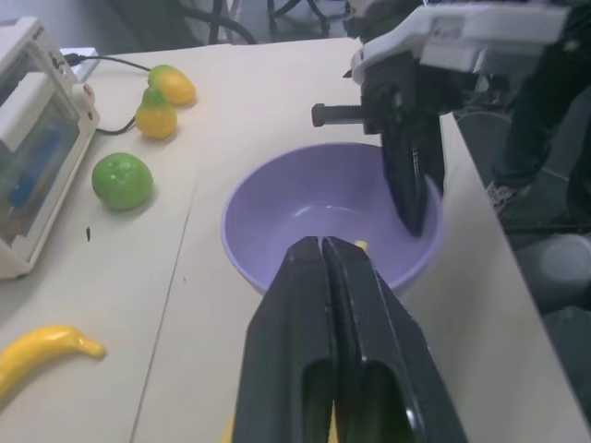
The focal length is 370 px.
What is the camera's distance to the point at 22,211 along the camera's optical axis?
378 mm

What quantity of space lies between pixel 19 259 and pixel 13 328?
0.218 feet

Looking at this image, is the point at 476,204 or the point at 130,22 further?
the point at 130,22

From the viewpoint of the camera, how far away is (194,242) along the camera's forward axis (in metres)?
0.403

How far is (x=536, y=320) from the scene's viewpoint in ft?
1.031

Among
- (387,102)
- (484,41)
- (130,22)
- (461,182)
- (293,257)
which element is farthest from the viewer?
(130,22)

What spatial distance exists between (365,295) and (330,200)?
199 mm

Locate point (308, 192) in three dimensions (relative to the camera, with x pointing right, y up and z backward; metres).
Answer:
(0.010, 0.022, -0.264)

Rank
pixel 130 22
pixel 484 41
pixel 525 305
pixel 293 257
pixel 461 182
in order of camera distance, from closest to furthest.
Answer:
pixel 293 257 → pixel 484 41 → pixel 525 305 → pixel 461 182 → pixel 130 22

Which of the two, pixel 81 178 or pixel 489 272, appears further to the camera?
pixel 81 178

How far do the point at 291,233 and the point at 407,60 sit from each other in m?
0.129

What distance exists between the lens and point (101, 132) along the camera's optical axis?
559 millimetres

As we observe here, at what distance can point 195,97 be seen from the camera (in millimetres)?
615

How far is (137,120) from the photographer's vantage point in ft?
1.706

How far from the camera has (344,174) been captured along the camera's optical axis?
0.840ft

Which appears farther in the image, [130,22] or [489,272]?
[130,22]

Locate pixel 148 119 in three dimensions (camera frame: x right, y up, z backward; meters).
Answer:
(-0.207, 0.146, -0.511)

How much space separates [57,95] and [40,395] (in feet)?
1.160

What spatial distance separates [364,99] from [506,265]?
0.237 meters

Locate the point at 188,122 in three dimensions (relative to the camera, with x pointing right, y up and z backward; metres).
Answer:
(-0.166, 0.158, -0.569)

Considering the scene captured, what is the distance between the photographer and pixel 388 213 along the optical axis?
242 mm

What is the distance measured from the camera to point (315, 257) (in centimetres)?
7.8

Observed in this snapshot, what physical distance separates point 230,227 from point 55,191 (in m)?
0.325
